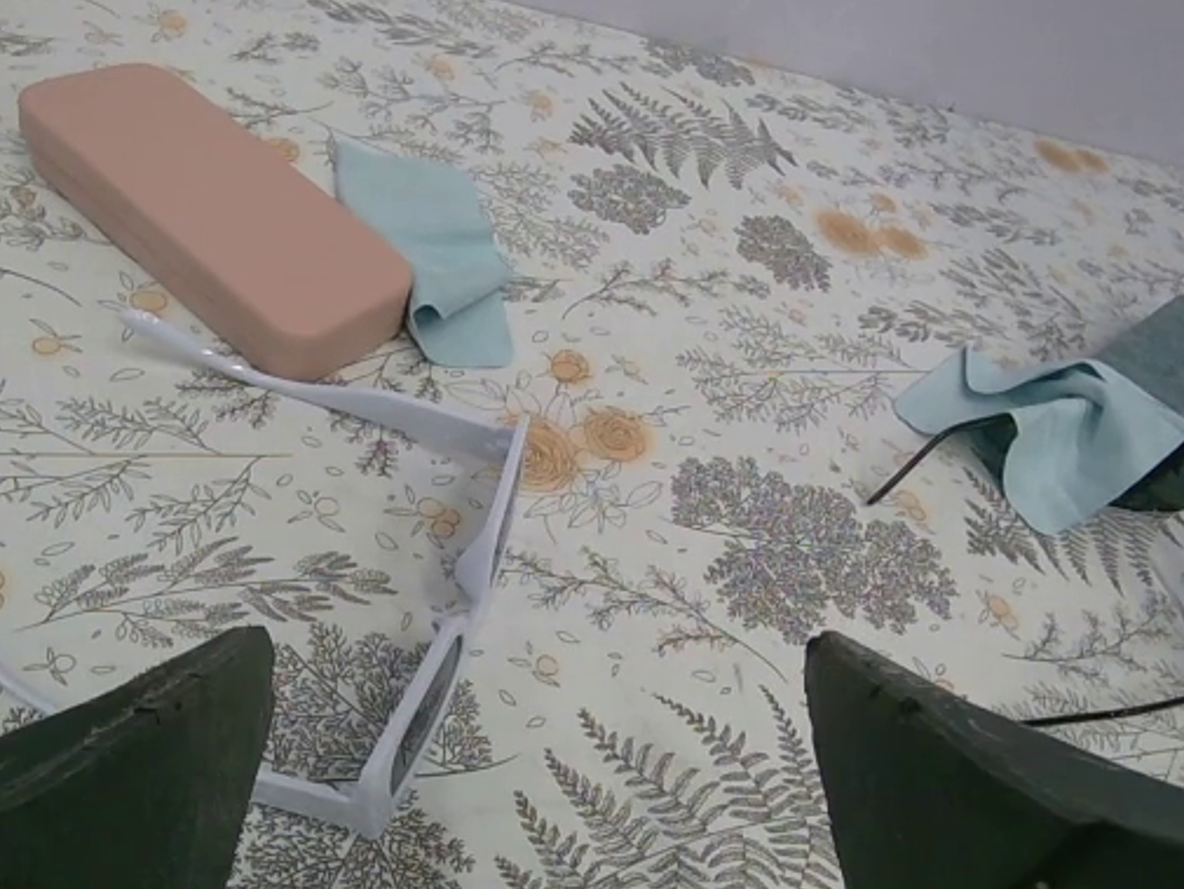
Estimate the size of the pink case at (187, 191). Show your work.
Real span ≈ 16.6 cm
Edge pixels: (53, 80), (374, 347)
Apparent span = √((374 − 53)² + (347 − 80)²) = 418 px
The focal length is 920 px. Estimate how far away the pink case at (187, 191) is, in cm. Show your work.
Distance from the camera = focal length × real span ÷ apparent span = 920 × 16.6 ÷ 418 = 36.5 cm
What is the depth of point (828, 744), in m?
0.136
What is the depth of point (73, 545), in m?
0.284
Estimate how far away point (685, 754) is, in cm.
30.7
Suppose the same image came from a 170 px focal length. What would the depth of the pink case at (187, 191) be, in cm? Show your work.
Distance from the camera = focal length × real span ÷ apparent span = 170 × 16.6 ÷ 418 = 6.8 cm
